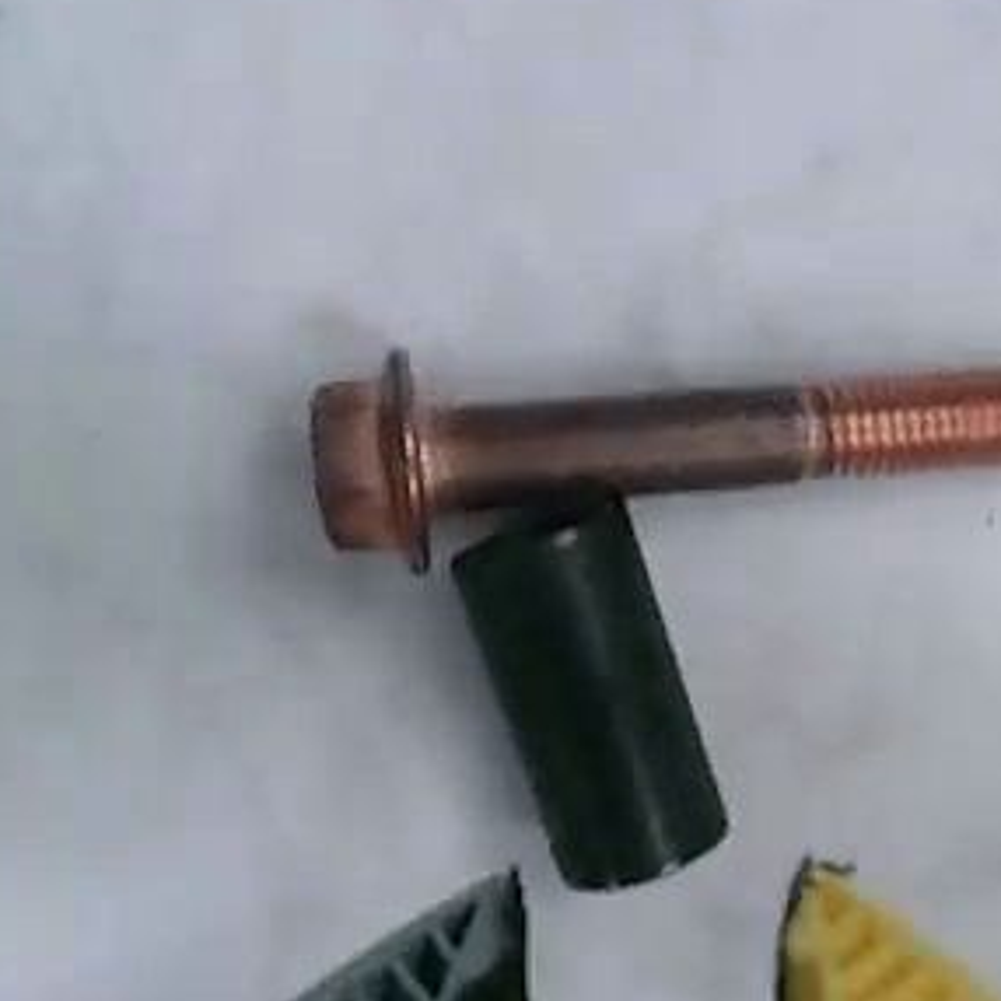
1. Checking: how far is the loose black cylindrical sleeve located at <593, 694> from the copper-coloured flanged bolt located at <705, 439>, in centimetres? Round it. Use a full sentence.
Taking depth into account, the loose black cylindrical sleeve located at <593, 694> and the copper-coloured flanged bolt located at <705, 439> are 3 centimetres apart.
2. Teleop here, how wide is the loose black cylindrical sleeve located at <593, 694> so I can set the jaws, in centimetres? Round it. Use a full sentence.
Edge to edge, the loose black cylindrical sleeve located at <593, 694> spans 2 centimetres.
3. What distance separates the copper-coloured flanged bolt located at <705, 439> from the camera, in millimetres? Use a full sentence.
The z-distance from the camera to the copper-coloured flanged bolt located at <705, 439> is 148 millimetres.
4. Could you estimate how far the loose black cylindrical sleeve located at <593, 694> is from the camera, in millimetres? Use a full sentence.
Looking through the camera, the loose black cylindrical sleeve located at <593, 694> is about 148 millimetres away.
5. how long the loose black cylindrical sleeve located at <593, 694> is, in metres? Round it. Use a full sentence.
At full length, the loose black cylindrical sleeve located at <593, 694> measures close to 0.04 metres.
